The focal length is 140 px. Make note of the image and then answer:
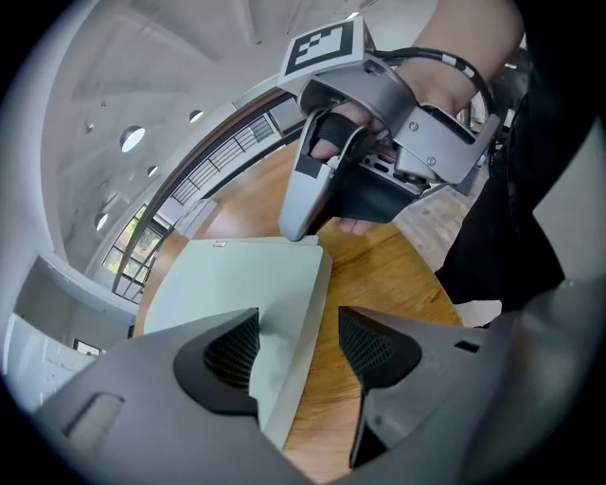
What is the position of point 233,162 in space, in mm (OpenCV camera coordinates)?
(-2986, -3447, 5561)

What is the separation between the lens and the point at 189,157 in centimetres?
55.7

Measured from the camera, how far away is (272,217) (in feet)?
0.930

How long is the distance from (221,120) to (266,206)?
6.806 meters

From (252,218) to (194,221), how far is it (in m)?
0.291

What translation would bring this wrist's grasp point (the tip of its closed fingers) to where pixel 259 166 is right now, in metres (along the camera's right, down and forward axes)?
(-0.171, -0.349, 0.414)

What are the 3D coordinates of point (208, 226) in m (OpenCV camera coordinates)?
(-0.298, -0.042, 0.417)

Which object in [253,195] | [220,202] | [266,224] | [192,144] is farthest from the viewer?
[192,144]

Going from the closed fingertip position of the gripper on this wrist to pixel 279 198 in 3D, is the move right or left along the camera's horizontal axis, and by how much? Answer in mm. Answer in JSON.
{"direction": "left", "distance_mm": 55}

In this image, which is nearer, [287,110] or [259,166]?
[259,166]

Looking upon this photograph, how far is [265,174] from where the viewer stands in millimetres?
435

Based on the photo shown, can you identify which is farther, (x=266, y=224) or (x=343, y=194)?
(x=266, y=224)

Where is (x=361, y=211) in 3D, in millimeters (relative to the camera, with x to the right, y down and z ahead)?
(60, -28, 134)

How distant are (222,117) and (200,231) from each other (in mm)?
6651

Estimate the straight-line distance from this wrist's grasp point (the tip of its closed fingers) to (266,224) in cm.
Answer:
20.5

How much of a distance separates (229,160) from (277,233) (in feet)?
23.100

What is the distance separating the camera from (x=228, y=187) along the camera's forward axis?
560 millimetres

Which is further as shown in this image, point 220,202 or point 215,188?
point 215,188

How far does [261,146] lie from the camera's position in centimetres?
535.7

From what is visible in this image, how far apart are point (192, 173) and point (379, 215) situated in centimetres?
795.5

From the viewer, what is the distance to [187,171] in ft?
1.996

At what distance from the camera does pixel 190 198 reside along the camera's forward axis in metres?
6.257

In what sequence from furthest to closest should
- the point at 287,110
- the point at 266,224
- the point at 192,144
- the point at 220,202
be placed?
the point at 287,110 → the point at 192,144 → the point at 220,202 → the point at 266,224

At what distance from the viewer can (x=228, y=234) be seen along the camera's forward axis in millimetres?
331

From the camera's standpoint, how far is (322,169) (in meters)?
0.113

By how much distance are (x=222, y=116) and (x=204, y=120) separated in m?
0.767
